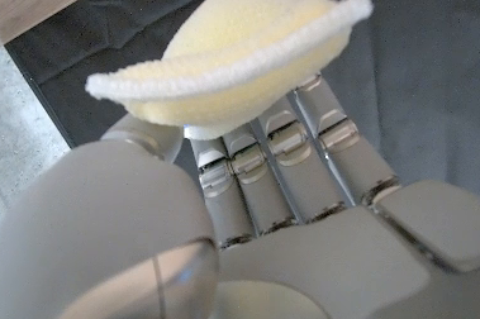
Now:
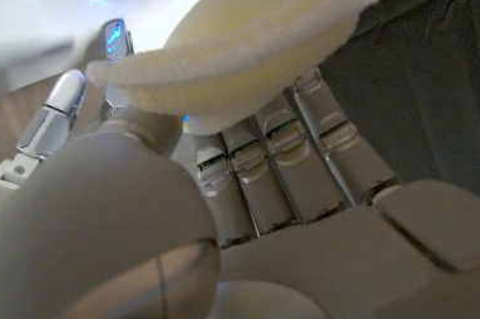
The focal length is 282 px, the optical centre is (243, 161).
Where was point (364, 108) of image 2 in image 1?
hidden
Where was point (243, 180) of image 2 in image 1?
moved
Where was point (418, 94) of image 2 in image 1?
hidden
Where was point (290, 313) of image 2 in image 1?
moved
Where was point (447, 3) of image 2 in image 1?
out of view
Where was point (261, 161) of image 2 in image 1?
moved
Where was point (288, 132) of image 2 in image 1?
moved
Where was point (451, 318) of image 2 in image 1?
on the gripper
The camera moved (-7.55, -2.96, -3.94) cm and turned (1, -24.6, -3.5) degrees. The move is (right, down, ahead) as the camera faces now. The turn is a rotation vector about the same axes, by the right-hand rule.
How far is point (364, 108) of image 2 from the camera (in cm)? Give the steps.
Match in image 1: hidden, so can't triangulate
Estimated depth ≈ 57.1 cm
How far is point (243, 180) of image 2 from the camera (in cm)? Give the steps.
Match in image 1: it moved, so can't triangulate
Estimated depth ≈ 10.8 cm
